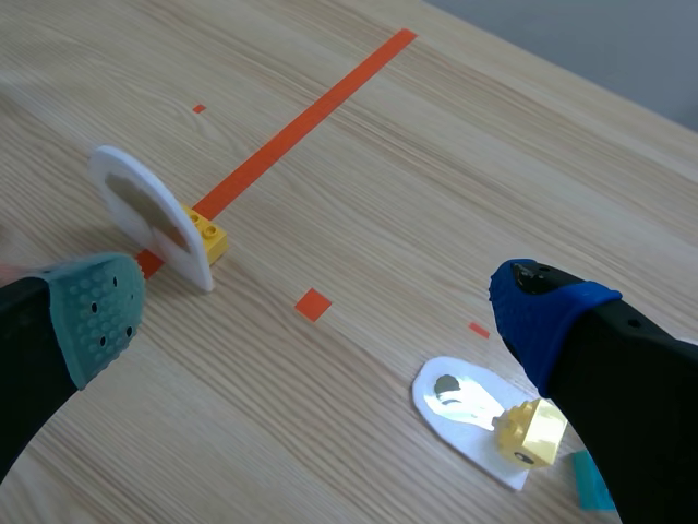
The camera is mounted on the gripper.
Operator: what is distance of the yellow block at pixel 531,429 to the camera
Answer in m. Roughly is fine. Use a full sentence.
Robot: The z-distance from the camera to the yellow block at pixel 531,429 is 0.24 metres.
Operator: which of point 276,180 and point 456,348 does the camera see from farther away
Use a full sentence.
Robot: In terms of distance to the camera, between point 276,180 and point 456,348 the larger belongs to point 276,180.
Operator: Point 445,297 — depth? Answer in m. Roughly is fine. Use a full sentence.
Robot: The camera is separated from point 445,297 by 0.32 metres.
